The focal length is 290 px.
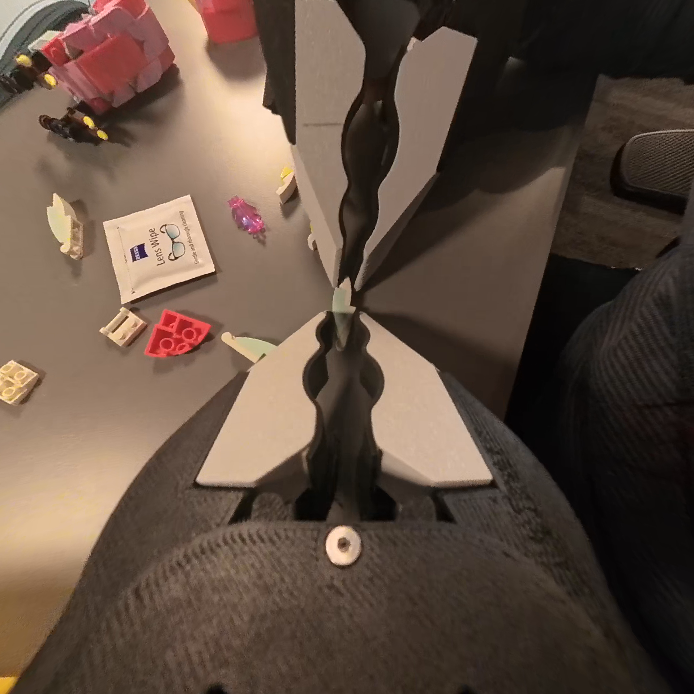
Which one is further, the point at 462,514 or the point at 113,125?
the point at 113,125

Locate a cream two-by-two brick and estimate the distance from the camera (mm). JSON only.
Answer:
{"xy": [15, 381], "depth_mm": 140}

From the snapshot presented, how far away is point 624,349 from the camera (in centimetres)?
15.9

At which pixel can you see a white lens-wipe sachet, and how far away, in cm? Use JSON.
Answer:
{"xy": [157, 246], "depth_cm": 16.1}

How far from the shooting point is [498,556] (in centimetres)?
4.9

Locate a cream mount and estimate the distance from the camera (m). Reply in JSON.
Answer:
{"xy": [65, 231], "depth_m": 0.156}

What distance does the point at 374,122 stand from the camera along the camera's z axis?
0.187 meters

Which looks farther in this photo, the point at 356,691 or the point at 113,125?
the point at 113,125

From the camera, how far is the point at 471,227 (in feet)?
0.553

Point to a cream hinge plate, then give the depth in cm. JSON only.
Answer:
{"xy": [123, 326], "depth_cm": 14.8}

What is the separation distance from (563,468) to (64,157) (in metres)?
0.358

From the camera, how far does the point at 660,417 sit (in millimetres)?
135

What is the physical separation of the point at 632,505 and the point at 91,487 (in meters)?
0.252

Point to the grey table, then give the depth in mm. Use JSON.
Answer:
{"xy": [112, 432], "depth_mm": 139}

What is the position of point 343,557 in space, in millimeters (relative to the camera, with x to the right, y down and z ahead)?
(-1, 37, 52)

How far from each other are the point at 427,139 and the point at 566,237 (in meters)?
1.082

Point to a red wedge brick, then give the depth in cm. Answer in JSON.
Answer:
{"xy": [176, 334], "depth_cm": 14.5}

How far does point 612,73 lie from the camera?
0.192 m

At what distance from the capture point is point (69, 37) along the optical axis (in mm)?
153

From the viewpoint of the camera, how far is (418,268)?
0.162 metres

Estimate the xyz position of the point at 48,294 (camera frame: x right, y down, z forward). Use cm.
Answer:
(-15.9, -2.8, 15.6)

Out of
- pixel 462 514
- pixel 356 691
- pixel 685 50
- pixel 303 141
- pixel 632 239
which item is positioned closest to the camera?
pixel 356 691

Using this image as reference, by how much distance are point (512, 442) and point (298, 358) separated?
6.8 centimetres
